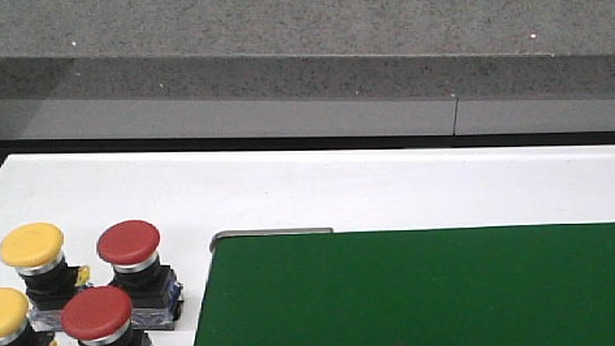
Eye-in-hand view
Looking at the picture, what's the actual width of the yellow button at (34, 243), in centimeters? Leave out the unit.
3.7
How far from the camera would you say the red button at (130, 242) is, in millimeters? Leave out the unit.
405
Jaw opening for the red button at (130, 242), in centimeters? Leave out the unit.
3.7
